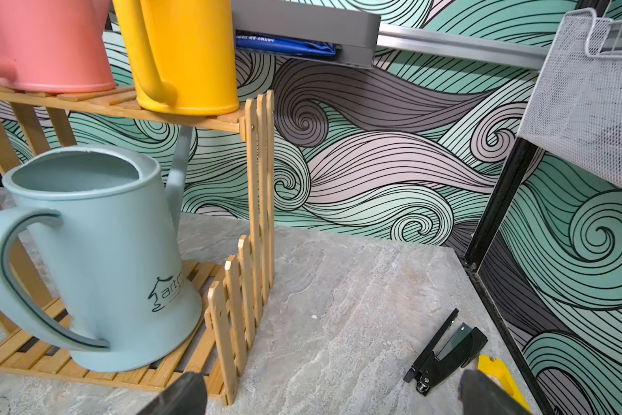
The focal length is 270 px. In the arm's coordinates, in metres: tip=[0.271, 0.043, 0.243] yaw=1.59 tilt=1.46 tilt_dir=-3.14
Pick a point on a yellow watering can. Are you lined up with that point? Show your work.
Yellow watering can: pixel (176, 32)
Where the gripper would land if lowered straight down: below the image
Error right in the image ≈ -0.134 m
Error up in the image ≈ 0.208 m
Image right, in the arm's axes = (cos(yaw), sin(yaw)) = (cos(1.59), sin(1.59)) = (-0.019, 1.000)
Image up, in the arm's axes = (-sin(yaw), cos(yaw)) = (-1.000, -0.019)
Move = error right × image right + error up × image up = -0.134 × (-0.019, 1.000) + 0.208 × (-1.000, -0.019) = (-0.205, -0.138) m
New position = tip + move = (0.271, 0.043) + (-0.205, -0.138) = (0.066, -0.095) m
Distance to move = √((-0.205)² + (-0.138)²) = 0.247 m
Lined up (within 0.02 m)? 0.247 ≥ 0.02, so no
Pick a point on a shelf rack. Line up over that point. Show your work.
Shelf rack: pixel (234, 284)
Where the gripper would land if lowered straight down: below the image
Error right in the image ≈ -0.087 m
Error up in the image ≈ 0.153 m
Image right, in the arm's axes = (cos(yaw), sin(yaw)) = (cos(1.59), sin(1.59)) = (-0.019, 1.000)
Image up, in the arm's axes = (-sin(yaw), cos(yaw)) = (-1.000, -0.019)
Move = error right × image right + error up × image up = -0.087 × (-0.019, 1.000) + 0.153 × (-1.000, -0.019) = (-0.151, -0.090) m
New position = tip + move = (0.271, 0.043) + (-0.151, -0.090) = (0.120, -0.047) m
Distance to move = √((-0.151)² + (-0.090)²) = 0.176 m
Lined up already (within 0.02 m)? 0.176 ≥ 0.02, so no
